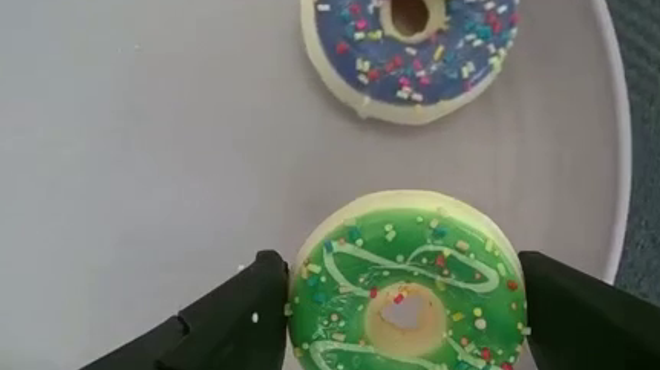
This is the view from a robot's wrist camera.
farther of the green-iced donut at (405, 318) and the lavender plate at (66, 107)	The lavender plate.
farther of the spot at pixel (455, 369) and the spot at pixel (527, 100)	The spot at pixel (527, 100).
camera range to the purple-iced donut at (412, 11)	0.11 metres.
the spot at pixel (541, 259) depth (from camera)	0.10 metres.
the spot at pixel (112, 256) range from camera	0.11 metres.
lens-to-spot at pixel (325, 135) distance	0.12 metres.
